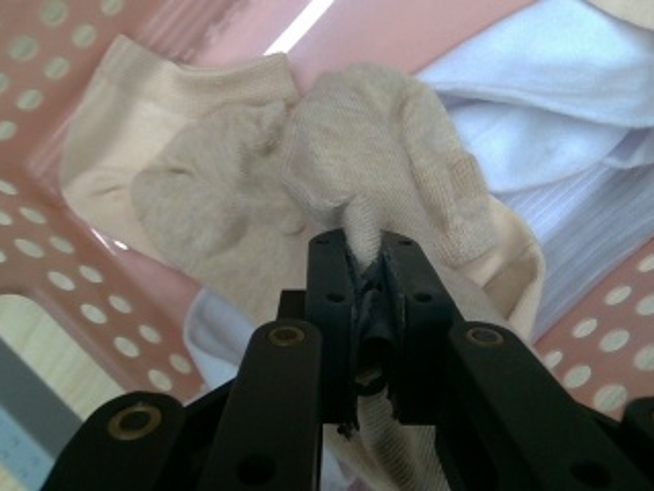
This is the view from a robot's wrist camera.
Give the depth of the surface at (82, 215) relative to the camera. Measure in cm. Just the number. 17.0
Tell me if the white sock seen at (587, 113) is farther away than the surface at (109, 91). No.
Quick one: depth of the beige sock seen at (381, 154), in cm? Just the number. 11.4
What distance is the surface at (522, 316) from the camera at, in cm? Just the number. 12.1
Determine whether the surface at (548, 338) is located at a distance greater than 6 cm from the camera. Yes.
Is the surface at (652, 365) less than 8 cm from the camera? No.
